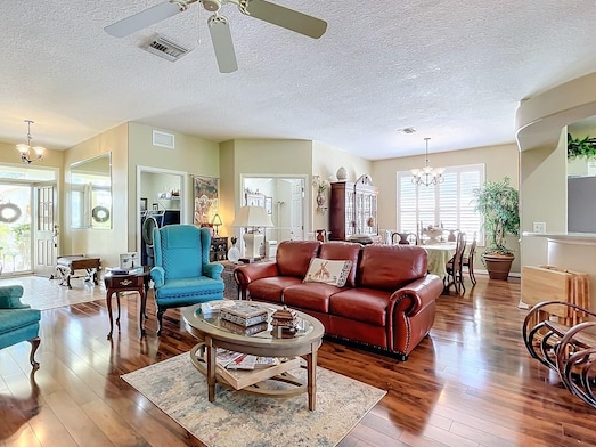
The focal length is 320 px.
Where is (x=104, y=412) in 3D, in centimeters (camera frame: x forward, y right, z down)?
(197, -124, 120)

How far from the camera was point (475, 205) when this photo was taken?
24.4 ft

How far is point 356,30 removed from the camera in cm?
281

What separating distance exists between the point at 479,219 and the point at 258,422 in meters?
7.10

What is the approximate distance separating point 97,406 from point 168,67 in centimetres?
323

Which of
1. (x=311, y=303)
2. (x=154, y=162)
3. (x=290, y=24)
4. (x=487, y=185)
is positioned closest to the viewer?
(x=290, y=24)

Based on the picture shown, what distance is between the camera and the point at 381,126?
5.73 metres

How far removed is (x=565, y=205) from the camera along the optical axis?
4.54m

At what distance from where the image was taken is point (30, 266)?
23.3 feet

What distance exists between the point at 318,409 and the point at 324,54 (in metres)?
3.13

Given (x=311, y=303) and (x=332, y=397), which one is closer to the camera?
(x=332, y=397)

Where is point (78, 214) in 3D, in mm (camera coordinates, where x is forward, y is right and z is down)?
(6718, -4785, -184)

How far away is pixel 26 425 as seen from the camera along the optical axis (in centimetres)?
181

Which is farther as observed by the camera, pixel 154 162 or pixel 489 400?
pixel 154 162

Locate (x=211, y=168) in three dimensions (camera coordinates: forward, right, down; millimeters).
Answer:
(6640, -1833, -1161)

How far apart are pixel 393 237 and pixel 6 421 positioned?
6.05 meters

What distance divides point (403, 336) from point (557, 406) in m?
1.03

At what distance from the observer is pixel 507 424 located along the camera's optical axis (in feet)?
6.35

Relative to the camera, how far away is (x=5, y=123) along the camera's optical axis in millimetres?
5141

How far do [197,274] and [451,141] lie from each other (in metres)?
5.85

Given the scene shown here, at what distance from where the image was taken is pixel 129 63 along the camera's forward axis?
10.9ft

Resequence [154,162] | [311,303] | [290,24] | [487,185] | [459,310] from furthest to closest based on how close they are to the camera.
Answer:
1. [487,185]
2. [154,162]
3. [459,310]
4. [311,303]
5. [290,24]
